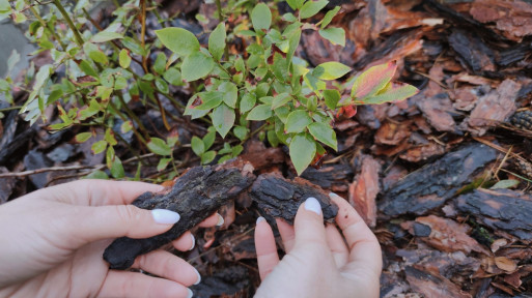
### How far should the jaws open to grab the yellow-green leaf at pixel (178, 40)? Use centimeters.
About 1.7 cm.

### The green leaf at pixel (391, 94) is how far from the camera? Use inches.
About 11.3 in.

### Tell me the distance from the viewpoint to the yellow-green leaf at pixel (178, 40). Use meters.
About 0.286 m.

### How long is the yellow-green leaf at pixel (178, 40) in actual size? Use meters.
About 0.032 m.

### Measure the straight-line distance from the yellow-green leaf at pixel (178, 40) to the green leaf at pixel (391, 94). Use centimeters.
About 15.1 cm.

